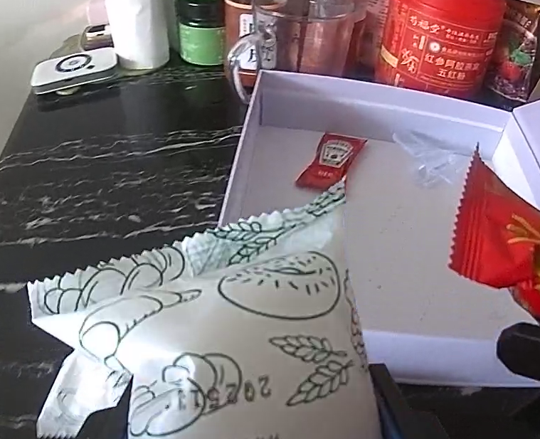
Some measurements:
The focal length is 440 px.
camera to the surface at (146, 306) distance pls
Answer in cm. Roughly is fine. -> 10cm
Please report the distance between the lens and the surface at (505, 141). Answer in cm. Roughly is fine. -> 35cm
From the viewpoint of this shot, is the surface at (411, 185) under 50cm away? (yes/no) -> Yes
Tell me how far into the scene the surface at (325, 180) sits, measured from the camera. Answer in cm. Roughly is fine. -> 35cm
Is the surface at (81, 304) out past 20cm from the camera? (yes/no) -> No
